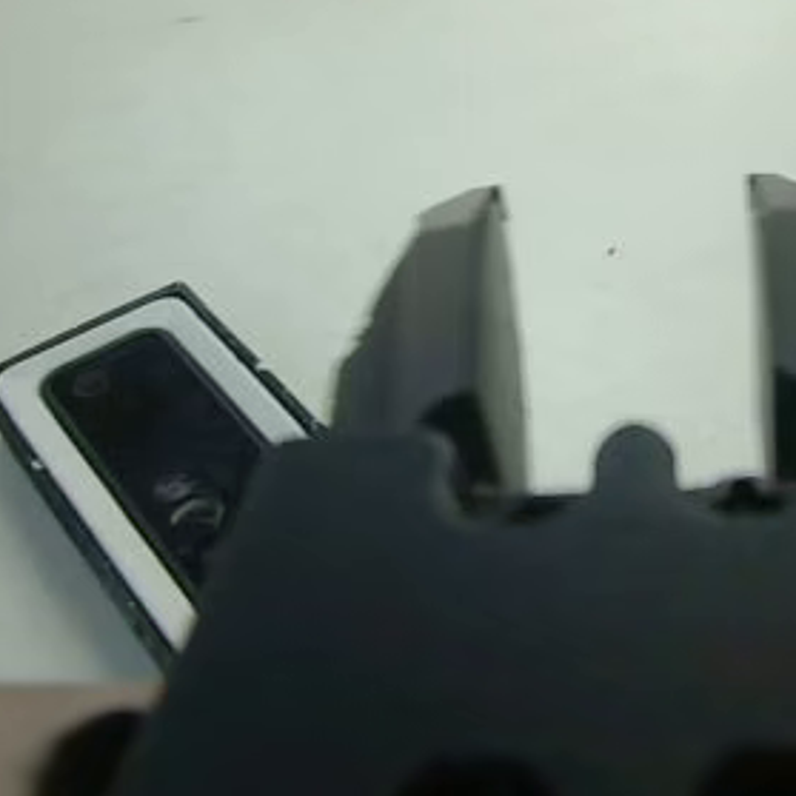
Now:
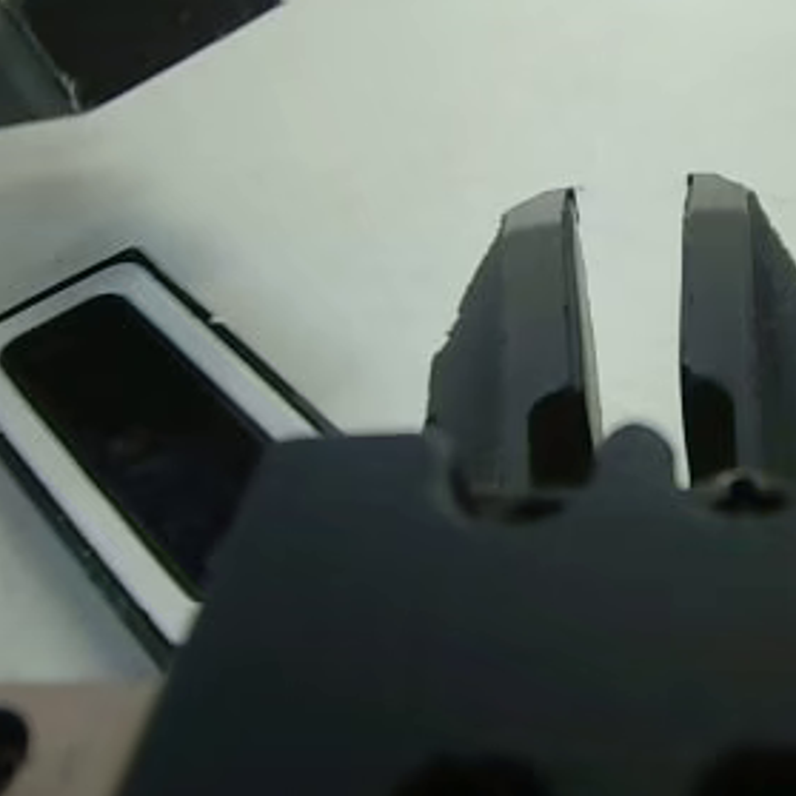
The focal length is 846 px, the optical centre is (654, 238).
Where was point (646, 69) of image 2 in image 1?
[674, 133]
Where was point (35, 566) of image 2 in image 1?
[65, 604]
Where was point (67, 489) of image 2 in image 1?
[111, 532]
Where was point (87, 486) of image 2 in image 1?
[131, 531]
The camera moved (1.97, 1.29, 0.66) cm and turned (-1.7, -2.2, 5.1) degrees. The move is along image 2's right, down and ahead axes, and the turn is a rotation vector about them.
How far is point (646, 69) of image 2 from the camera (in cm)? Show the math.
In image 1: (674, 133)
Lens distortion: small
Corrected for the turn = (674, 133) rotated by (1.7, 2.2, -5.1) degrees = (696, 104)
Disparity in x = 696 - 646 = 50 px
Pixels from centre = 696 - 654 = 42 px
Depth = (focal length · move right - pixels from centre · move ahead) / disparity = (846 · 1.97 - 42 · 0.66) / 50 = (1666.62 - 27.72) / 50 = 1638.9 / 50 = 32.8 cm
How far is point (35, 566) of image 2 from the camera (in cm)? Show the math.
In image 1: (65, 604)
Lens distortion: small
Corrected for the turn = (65, 604) rotated by (1.7, 2.2, -5.1) degrees = (151, 613)
Disparity in x = 151 - 35 = 116 px
Pixels from centre = 151 - 654 = -503 px
Depth = (focal length · move right - pixels from centre · move ahead) / disparity = (846 · 1.97 - (-503) · 0.66) / 116 = (1666.62 - (-331.98)) / 116 = 1998.6 / 116 = 17.2 cm
